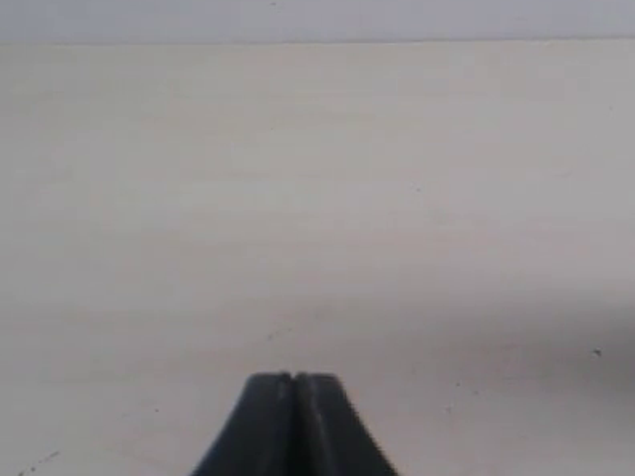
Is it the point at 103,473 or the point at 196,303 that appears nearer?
the point at 103,473

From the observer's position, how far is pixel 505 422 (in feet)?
1.114

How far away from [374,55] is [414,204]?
0.214m

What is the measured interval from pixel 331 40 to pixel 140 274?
1.074ft

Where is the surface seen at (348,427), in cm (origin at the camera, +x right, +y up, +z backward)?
(0.4, -2.3, -9.8)

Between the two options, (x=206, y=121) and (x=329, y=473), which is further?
(x=206, y=121)

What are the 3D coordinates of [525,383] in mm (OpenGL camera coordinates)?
(92, -65, -357)

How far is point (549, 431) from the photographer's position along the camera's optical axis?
33.6cm

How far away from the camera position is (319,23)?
65.5 cm

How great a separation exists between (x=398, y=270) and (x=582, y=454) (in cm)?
13.4

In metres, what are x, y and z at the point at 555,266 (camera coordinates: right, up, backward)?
(0.126, -0.015, -0.423)

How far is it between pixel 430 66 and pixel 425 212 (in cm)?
20.3

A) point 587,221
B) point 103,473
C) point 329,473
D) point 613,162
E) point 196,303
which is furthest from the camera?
point 613,162

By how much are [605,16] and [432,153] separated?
0.246 meters

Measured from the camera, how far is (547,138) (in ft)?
1.753

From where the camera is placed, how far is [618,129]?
0.544 meters

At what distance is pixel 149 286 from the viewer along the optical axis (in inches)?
16.15

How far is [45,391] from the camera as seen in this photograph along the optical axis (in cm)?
35.2

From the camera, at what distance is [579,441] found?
33.2 centimetres

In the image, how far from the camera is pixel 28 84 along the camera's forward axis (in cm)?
60.1

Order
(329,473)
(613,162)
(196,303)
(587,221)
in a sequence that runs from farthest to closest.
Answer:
1. (613,162)
2. (587,221)
3. (196,303)
4. (329,473)

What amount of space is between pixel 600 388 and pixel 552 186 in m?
0.164

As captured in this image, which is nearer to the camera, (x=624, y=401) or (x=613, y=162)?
(x=624, y=401)
